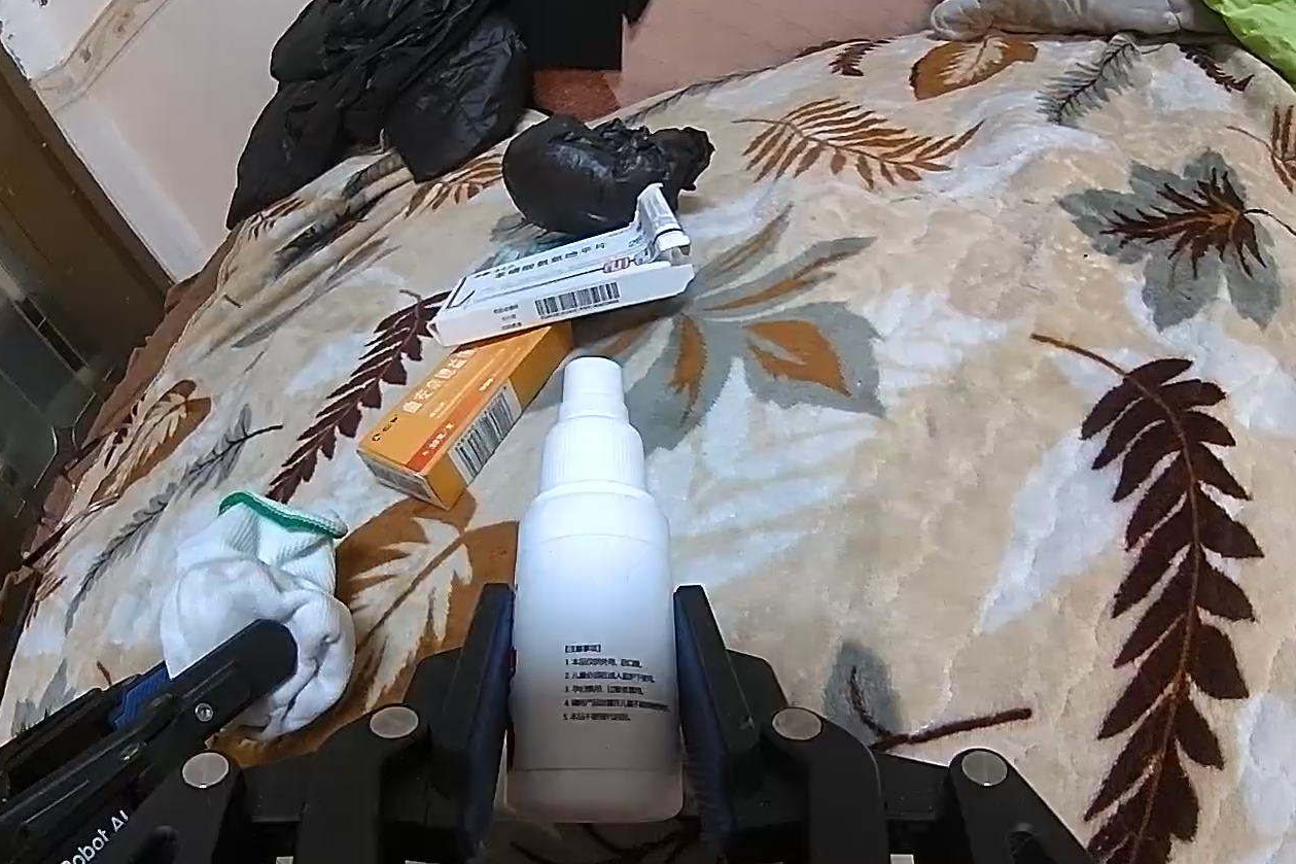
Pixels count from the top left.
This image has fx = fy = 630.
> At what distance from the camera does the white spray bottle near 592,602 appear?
roughly 102 mm
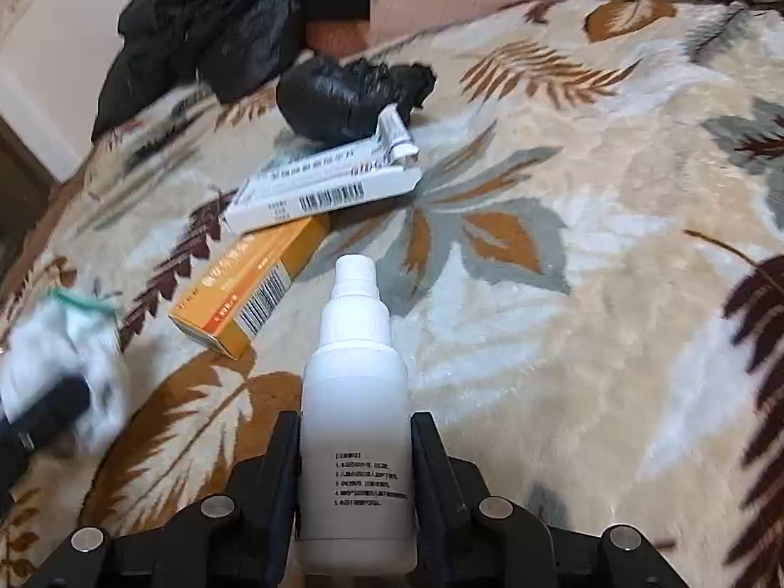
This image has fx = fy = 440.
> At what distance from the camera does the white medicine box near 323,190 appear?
roughly 236 mm
